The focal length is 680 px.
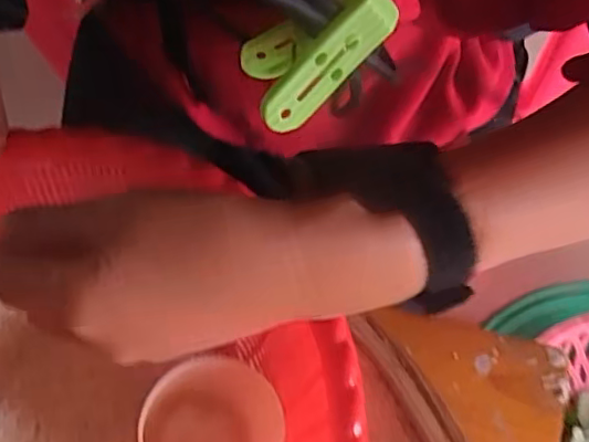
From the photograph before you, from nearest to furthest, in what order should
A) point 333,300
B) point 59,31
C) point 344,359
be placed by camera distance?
point 333,300 < point 344,359 < point 59,31

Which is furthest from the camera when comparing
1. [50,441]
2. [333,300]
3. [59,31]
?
[59,31]

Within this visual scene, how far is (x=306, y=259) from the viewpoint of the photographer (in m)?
0.257

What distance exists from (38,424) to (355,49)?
13.11 inches

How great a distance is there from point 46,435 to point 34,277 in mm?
198

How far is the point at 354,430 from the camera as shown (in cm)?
34.5

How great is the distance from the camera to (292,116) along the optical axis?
225 millimetres

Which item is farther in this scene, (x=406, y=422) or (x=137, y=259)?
(x=406, y=422)

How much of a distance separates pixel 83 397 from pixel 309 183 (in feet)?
0.742

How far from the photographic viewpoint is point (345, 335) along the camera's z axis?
0.369 metres

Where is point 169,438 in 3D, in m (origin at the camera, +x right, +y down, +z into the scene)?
(-0.078, 0.136, 0.436)

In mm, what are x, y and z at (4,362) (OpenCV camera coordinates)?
(-184, 90, 450)

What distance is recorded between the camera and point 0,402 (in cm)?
43.8

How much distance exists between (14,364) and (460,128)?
13.52 inches

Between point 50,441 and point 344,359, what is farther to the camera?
point 50,441

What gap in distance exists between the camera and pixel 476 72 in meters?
0.497

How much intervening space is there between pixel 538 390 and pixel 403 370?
0.349 ft

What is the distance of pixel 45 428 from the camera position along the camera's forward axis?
0.435 m

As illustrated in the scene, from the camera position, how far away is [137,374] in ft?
1.464

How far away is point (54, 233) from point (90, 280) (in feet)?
0.094

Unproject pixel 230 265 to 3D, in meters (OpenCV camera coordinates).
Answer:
(-0.024, 0.017, 0.259)

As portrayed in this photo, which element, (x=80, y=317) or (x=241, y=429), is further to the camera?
(x=241, y=429)

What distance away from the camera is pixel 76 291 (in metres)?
0.263
